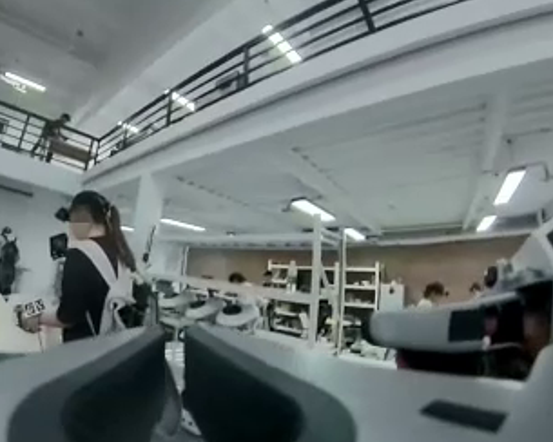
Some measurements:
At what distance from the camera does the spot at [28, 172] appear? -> 3.32 m
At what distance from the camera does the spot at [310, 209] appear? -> 3.96 m
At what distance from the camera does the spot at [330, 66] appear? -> 1.88 m
